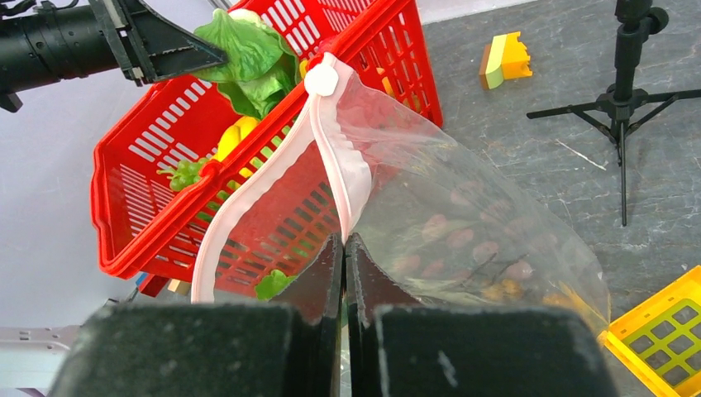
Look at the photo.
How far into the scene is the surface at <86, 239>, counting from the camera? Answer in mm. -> 717 millimeters
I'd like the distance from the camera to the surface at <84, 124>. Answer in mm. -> 696 millimeters
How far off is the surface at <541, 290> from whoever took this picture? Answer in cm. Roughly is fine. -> 30 centimeters
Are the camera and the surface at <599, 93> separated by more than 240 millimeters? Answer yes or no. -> yes
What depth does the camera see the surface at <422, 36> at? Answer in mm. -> 410 millimeters
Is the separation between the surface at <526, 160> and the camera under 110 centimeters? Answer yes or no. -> yes
